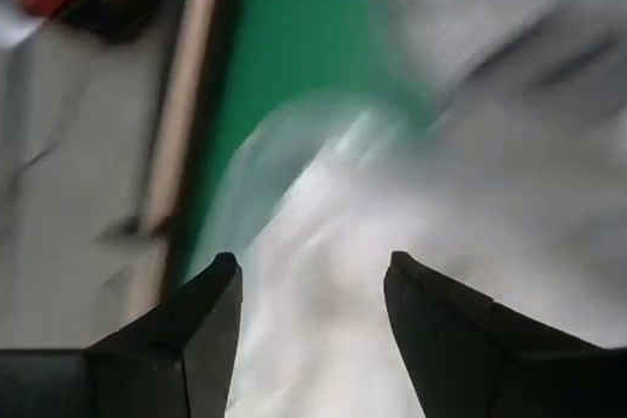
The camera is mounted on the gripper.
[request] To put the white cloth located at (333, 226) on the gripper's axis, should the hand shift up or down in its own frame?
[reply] down
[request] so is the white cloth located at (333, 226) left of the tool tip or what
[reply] no
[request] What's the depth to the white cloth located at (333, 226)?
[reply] about 300 mm
